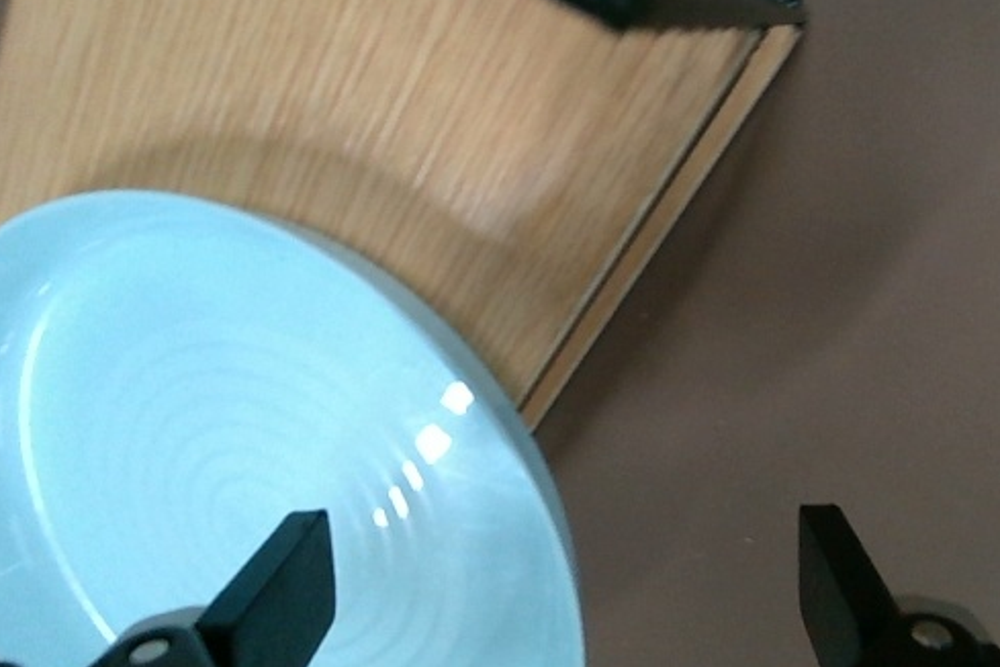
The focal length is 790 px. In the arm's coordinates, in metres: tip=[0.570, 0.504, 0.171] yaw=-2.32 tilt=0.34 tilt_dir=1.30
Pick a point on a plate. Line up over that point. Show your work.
Plate: pixel (189, 371)
Where the gripper would land: (566, 520)
Gap right in the image ≈ -0.098 m
Gap up in the image ≈ 0.019 m
Image right, in the arm's axes = (cos(yaw), sin(yaw)) = (cos(-2.32), sin(-2.32)) = (-0.681, -0.732)
Image up, in the arm's axes = (-sin(yaw), cos(yaw)) = (0.732, -0.681)
Move = gap right × image right + gap up × image up = -0.098 × (-0.681, -0.732) + 0.019 × (0.732, -0.681) = (0.081, 0.059) m
New position = tip + move = (0.570, 0.504) + (0.081, 0.059) = (0.651, 0.563) m
Length of the move = √(0.081² + 0.059²) = 0.100 m
Lined up already (within 0.02 m)? 0.100 ≥ 0.02, so no
